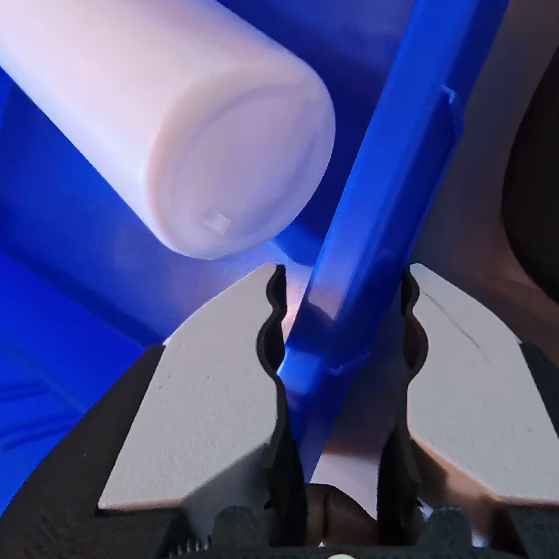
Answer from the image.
Estimate the camera's range to the blue plastic bin at (438, 76).
Answer: 9.7 centimeters.
Please report the distance between the lens and the pale pink bottle at (95, 39).
Answer: 14.2 centimeters.
How far away does the surface at (277, 146) sit from the point where this was shot?
Answer: 13.8 centimeters.
camera to the surface at (162, 446) distance pls
Answer: 7.3 centimeters.
If I'm looking through this camera, how far away is the surface at (193, 221)?
Answer: 13.9 centimeters.
Estimate the camera's range to the surface at (34, 145).
Answer: 27.0 centimeters.
